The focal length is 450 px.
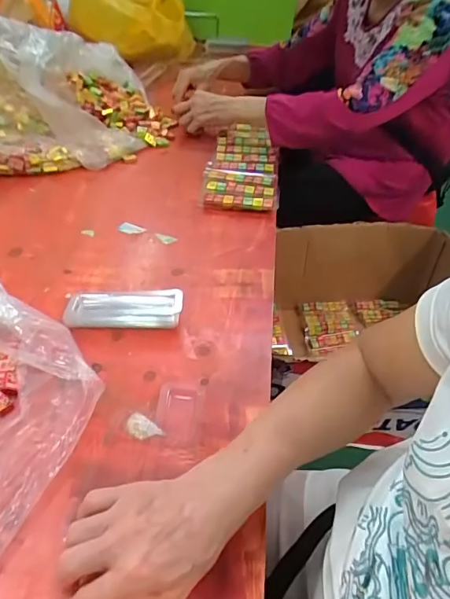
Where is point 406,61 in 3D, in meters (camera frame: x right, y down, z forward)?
(0.333, -0.437, 0.818)

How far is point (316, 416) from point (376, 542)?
0.334 ft

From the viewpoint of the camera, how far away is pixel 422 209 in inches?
50.13

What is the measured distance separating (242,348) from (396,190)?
757mm

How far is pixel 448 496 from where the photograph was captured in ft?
0.800

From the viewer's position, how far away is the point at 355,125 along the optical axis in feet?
2.678

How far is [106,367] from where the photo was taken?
0.512 meters

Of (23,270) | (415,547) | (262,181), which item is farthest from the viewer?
(262,181)

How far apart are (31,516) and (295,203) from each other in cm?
92.2

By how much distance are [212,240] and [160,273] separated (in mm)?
103

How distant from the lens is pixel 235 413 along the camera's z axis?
47.1cm

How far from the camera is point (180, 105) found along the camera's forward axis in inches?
36.35

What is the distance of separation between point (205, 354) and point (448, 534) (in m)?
0.328

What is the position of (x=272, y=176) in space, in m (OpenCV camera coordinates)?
(0.087, -0.225, 0.813)

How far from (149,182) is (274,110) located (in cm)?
27.9

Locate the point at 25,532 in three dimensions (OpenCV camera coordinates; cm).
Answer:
(-16.9, 19.7, 37.7)

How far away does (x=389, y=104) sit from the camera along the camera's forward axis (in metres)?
0.837

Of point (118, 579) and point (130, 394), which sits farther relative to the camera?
point (130, 394)

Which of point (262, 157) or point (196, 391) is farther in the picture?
point (262, 157)

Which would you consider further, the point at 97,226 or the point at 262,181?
the point at 262,181

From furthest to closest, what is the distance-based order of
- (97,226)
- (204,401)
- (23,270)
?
(97,226) > (23,270) > (204,401)

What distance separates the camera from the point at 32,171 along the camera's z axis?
2.684 feet

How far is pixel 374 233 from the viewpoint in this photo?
108.9cm
